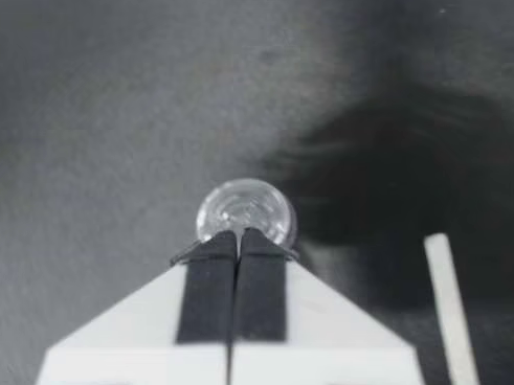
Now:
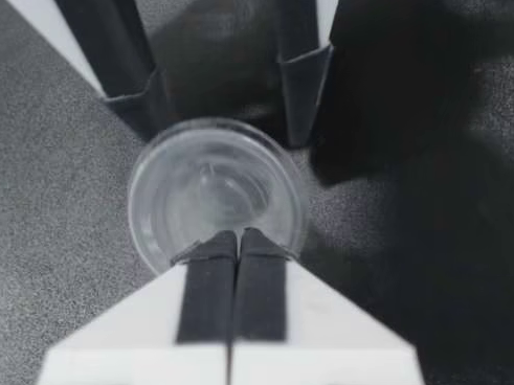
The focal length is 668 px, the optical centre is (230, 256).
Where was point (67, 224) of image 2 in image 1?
[134, 241]
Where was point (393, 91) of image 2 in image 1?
[344, 188]
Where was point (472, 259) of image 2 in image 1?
[377, 285]
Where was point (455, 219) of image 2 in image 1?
[371, 262]
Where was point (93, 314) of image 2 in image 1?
hidden
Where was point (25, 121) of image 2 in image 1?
[111, 175]
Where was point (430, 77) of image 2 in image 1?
[366, 183]
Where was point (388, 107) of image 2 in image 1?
[341, 196]
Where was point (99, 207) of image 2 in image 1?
[157, 233]
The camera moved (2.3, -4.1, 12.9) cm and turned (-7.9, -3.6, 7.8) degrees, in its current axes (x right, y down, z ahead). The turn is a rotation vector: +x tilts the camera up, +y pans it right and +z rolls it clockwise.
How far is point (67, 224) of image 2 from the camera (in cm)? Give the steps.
In image 1: (134, 241)
Lens distortion: small
Without the rotation = (134, 241) rotated by (7.9, 3.6, -7.8) degrees = (168, 159)
Parallax in x = 168 - 67 = 101 px
Pixels from centre = 168 - 230 = -62 px
Depth = (focal length * move right - pixels from centre * move ahead) / parallax = (668 * 2.3 - (-62) * 12.9) / 101 = (1536.4 - (-799.8)) / 101 = 2336.2 / 101 = 23.1 cm
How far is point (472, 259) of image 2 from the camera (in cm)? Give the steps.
In image 1: (377, 285)
Lens distortion: small
Without the rotation = (377, 285) rotated by (7.9, 3.6, -7.8) degrees = (419, 169)
Parallax in y = 169 - 259 = -90 px
Pixels from centre = 169 - 256 = -87 px
Depth = (focal length * move down - pixels from centre * move ahead) / parallax = (668 * (-4.1) - (-87) * 12.9) / (-90) = (-2738.8 - (-1122.3)) / (-90) = -1616.5 / (-90) = 18.0 cm
